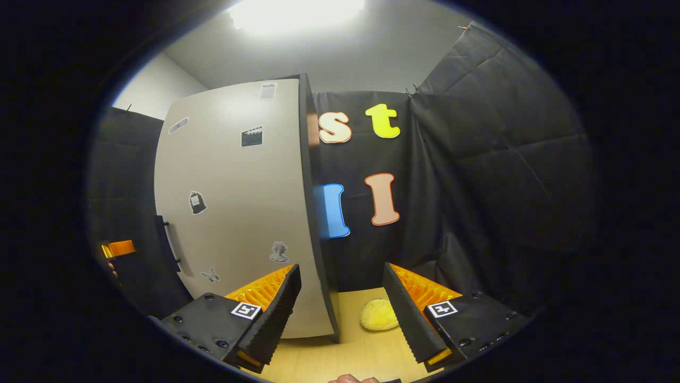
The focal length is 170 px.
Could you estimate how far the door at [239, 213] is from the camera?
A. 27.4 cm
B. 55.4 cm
A.
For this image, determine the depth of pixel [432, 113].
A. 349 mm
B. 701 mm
B.
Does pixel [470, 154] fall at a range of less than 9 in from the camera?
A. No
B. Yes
A.
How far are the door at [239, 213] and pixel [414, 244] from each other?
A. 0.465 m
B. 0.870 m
B.
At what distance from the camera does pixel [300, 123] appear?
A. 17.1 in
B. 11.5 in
B.
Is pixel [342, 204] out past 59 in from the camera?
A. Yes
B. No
B.
